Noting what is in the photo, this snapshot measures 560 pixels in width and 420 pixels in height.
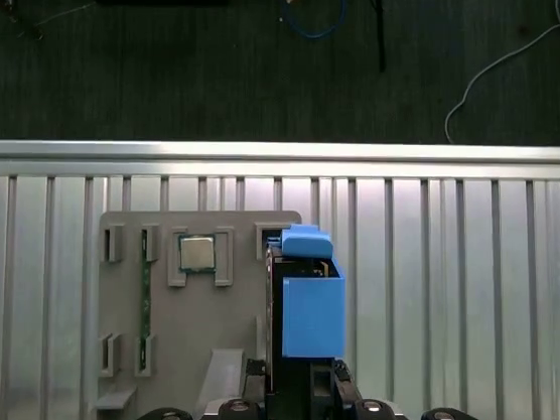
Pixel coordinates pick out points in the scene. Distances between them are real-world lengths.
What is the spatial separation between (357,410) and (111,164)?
1.240ft

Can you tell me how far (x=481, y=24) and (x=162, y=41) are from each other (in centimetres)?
105.5

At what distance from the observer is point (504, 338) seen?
1.409 feet

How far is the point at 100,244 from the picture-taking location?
38.3cm

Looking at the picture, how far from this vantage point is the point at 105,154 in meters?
0.417

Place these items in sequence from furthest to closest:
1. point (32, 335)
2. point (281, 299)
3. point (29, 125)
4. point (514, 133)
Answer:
1. point (514, 133)
2. point (29, 125)
3. point (32, 335)
4. point (281, 299)

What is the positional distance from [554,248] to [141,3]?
1.316 m

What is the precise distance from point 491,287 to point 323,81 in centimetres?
98.5

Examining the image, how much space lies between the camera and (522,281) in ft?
1.424

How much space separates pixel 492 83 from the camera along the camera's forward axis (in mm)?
1313

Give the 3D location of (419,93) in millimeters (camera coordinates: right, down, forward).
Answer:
(454, -381, 1295)

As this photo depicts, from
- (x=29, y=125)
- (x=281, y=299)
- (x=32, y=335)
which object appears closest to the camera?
(x=281, y=299)

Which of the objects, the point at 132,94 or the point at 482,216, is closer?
the point at 482,216

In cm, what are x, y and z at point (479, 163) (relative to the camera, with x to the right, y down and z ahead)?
(22.3, -5.2, 44.4)

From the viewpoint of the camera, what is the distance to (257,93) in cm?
126.3

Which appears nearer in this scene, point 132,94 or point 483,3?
point 132,94

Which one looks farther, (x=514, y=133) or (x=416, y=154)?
(x=514, y=133)

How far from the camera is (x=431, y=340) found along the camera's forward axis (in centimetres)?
42.6

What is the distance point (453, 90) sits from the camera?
1.303 m

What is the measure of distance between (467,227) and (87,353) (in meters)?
0.423

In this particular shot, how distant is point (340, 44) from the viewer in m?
1.286

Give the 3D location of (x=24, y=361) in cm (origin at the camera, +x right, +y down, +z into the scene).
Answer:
(-26.1, 15.4, 40.0)

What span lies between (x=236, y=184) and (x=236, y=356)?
17.3cm
